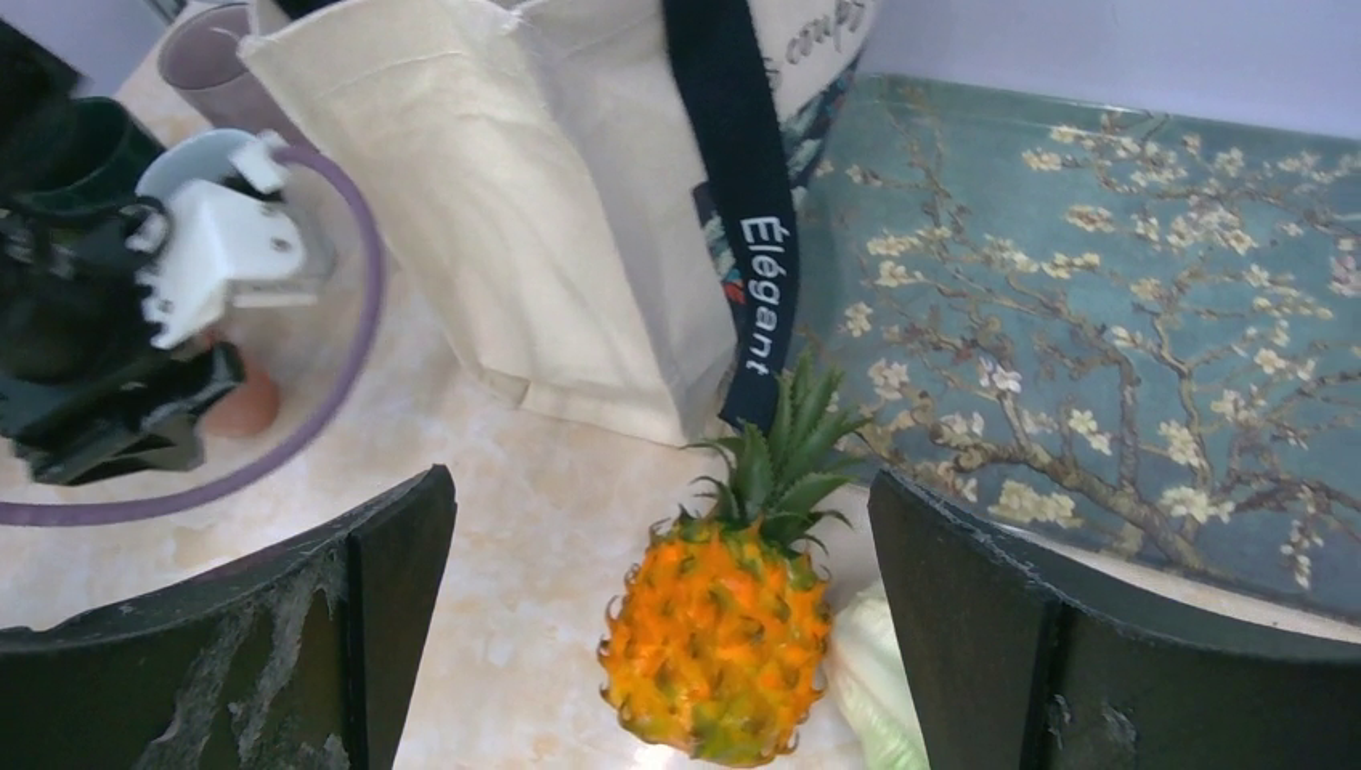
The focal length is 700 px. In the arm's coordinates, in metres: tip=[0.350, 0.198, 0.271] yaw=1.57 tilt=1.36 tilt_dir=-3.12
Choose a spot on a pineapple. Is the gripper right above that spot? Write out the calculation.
Pineapple: pixel (711, 650)
Going straight down, the gripper lands at: (716, 614)
Error right in the picture ≈ -0.003 m
Error up in the picture ≈ -0.013 m
Picture right, in the arm's axes = (cos(yaw), sin(yaw)) = (cos(1.57), sin(1.57)) = (0.001, 1.000)
Picture up, in the arm's axes = (-sin(yaw), cos(yaw)) = (-1.000, 0.001)
Move = error right * picture right + error up * picture up = -0.003 * (0.001, 1.000) + (-0.013) * (-1.000, 0.001) = (0.013, -0.003) m
Target = tip + move = (0.350, 0.198) + (0.013, -0.003) = (0.363, 0.195) m
Length of the move = sqrt(0.013^2 + (-0.003)^2) = 0.013 m
Lined up (within 0.02 m)? 0.013 < 0.02, so yes
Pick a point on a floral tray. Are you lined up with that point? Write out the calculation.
Floral tray: pixel (1079, 308)
Going straight down, the gripper lands at: (716, 614)
Error right in the picture ≈ 0.222 m
Error up in the picture ≈ 0.189 m
Picture right, in the arm's axes = (cos(yaw), sin(yaw)) = (cos(1.57), sin(1.57)) = (0.001, 1.000)
Picture up, in the arm's axes = (-sin(yaw), cos(yaw)) = (-1.000, 0.001)
Move = error right * picture right + error up * picture up = 0.222 * (0.001, 1.000) + 0.189 * (-1.000, 0.001) = (-0.189, 0.222) m
Target = tip + move = (0.350, 0.198) + (-0.189, 0.222) = (0.161, 0.420) m
Length of the move = sqrt((-0.189)^2 + 0.222^2) = 0.292 m
Lined up (within 0.02 m)? 0.292 >= 0.02, so no
